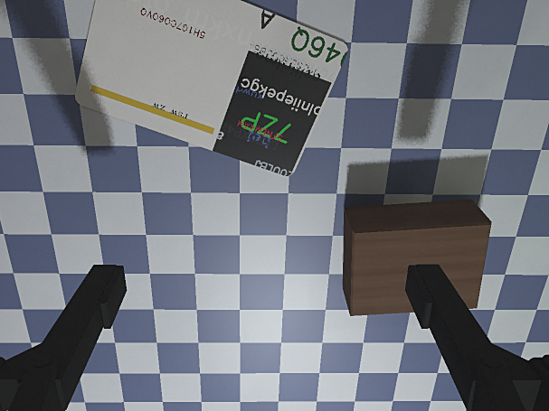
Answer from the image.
(1) Sighting down the gripper, is the block at (411, 242) within 30 mm of that line?
Solution: No.
(2) What move in the plane perpendicular to the gripper's axis makes the tool tip face the card at (211, 75) head-on?
Solution: You'd go 20 mm to the left and 62 mm up.
(3) Quick check: fingertips to the block at (411, 242), along the approach axis, how far?
Solution: 21 mm or so.
(4) How far are the tips of the gripper jaws from the surface at (293, 183)?
Solution: Roughly 45 mm.
(5) How far from the tips of my gripper is the surface at (56, 103)?
Solution: I estimate 99 mm.
